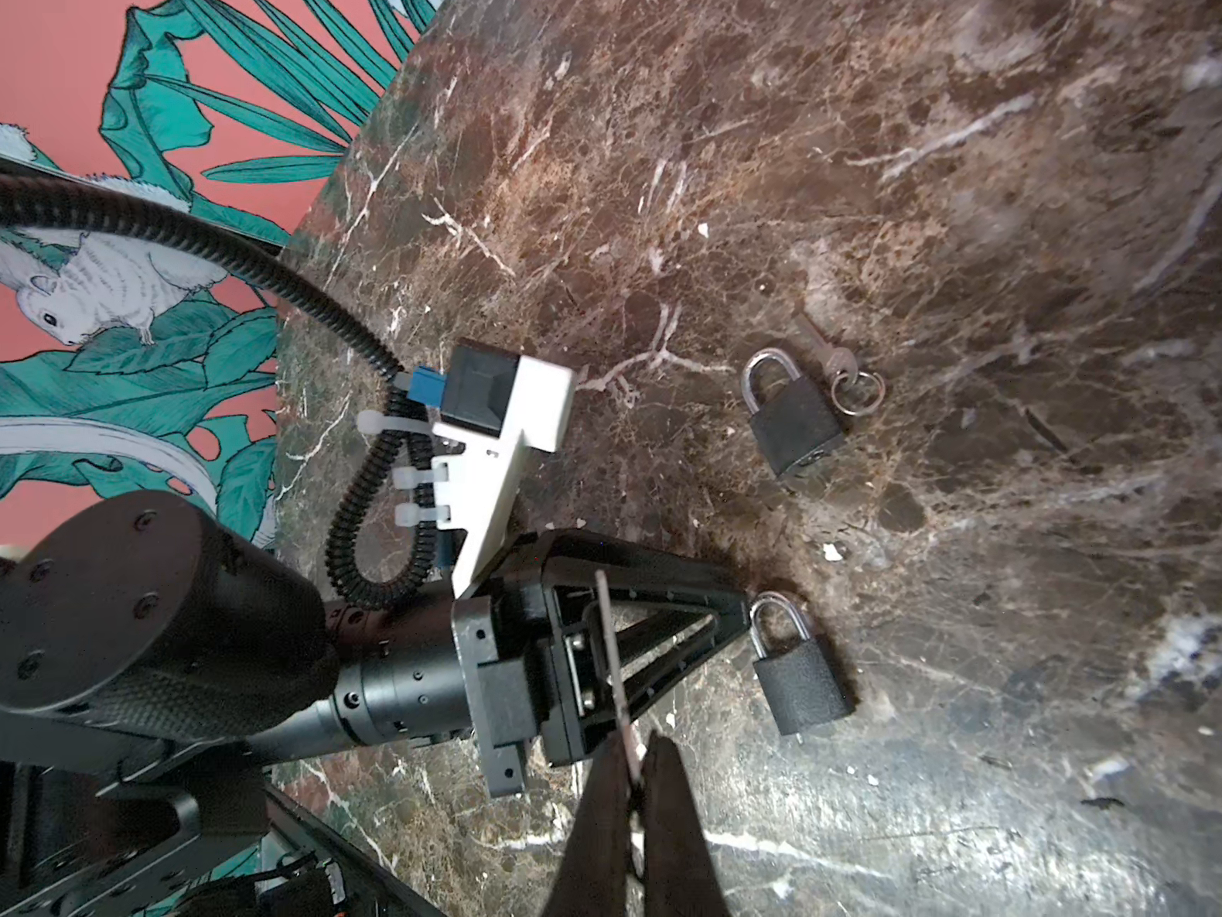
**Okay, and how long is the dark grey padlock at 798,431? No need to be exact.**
About 5 centimeters

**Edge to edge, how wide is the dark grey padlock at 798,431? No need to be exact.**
About 3 centimeters

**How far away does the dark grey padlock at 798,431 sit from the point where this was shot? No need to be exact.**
About 21 centimeters

